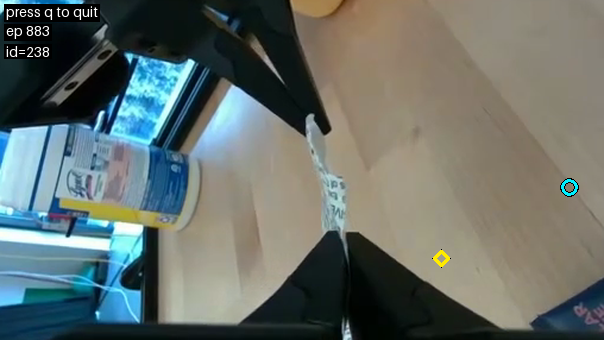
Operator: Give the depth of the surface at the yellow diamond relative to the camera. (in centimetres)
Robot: 20.2
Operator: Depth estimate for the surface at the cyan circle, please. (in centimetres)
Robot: 16.0
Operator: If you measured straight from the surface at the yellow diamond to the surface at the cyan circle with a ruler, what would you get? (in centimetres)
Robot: 7.0
